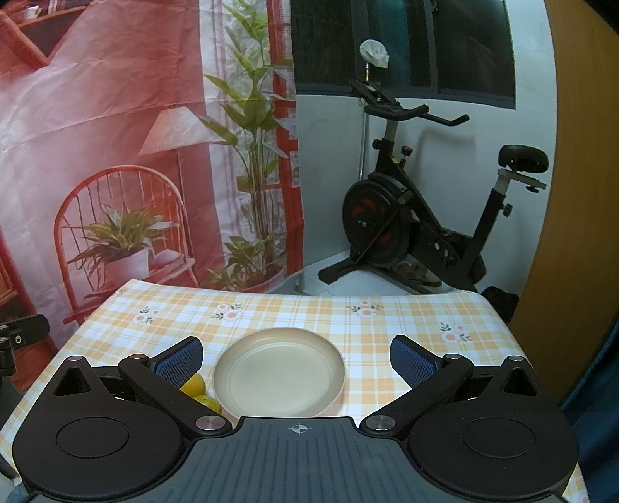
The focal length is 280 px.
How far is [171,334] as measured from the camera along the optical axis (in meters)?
0.52

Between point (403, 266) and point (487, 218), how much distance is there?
2.118 feet

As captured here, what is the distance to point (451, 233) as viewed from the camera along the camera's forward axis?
1025 mm

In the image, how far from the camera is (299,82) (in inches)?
54.50

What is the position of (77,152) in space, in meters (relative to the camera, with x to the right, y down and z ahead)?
(-0.543, -0.293, 0.520)

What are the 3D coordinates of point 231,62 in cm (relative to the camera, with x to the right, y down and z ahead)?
(-20.4, -66.3, 73.0)

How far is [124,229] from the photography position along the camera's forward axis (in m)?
0.69

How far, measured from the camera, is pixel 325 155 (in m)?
1.52

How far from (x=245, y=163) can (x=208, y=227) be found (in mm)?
250

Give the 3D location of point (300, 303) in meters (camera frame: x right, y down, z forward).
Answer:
(0.010, 0.068, 0.601)

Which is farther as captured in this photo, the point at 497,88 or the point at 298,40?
the point at 298,40

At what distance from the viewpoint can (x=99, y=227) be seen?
2.082 ft

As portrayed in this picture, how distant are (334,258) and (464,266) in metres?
0.86

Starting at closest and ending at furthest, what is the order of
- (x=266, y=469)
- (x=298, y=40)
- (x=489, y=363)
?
(x=266, y=469) < (x=489, y=363) < (x=298, y=40)

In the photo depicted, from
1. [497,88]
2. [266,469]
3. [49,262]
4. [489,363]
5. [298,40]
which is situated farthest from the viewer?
[298,40]

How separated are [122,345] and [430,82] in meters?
1.80

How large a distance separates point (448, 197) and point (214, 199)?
1147mm

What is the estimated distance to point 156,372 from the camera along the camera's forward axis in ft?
0.29

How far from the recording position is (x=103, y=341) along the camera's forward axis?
0.50 metres

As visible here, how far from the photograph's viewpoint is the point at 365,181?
1.40 meters

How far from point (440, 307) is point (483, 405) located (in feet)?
1.83

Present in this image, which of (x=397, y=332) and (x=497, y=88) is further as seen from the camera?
(x=497, y=88)

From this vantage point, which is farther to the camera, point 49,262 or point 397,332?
point 49,262
